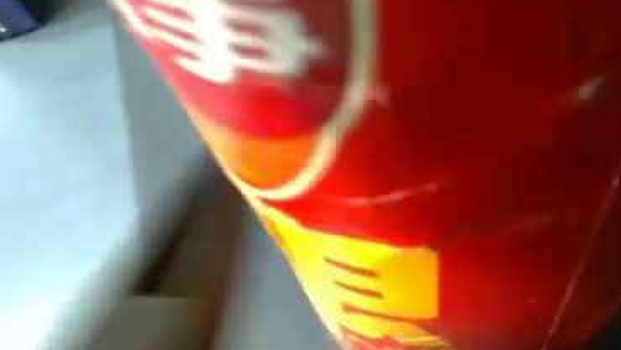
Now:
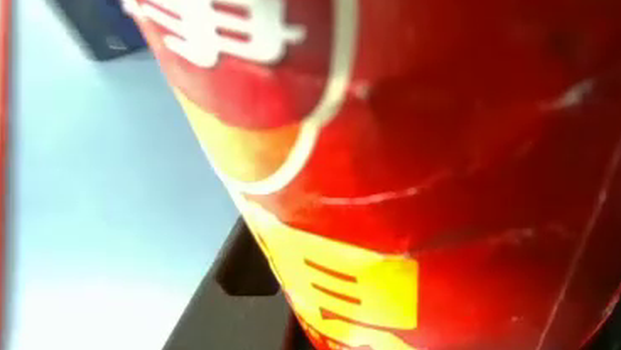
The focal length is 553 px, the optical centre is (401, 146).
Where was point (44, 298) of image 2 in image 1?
out of view
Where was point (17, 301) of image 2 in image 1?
out of view
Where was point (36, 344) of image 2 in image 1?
out of view
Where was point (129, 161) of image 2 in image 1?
out of view
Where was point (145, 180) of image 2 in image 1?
[9, 181]
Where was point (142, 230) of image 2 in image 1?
out of view
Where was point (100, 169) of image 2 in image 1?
out of view
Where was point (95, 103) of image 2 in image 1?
out of view
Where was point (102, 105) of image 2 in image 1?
out of view
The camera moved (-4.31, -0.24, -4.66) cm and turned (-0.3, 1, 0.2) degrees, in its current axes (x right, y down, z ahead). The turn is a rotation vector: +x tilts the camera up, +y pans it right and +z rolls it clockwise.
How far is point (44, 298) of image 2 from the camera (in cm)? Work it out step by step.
Match in image 1: out of view, so can't triangulate
Estimated depth ≈ 24.8 cm
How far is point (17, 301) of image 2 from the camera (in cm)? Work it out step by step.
Match in image 1: out of view, so can't triangulate
Estimated depth ≈ 24.7 cm
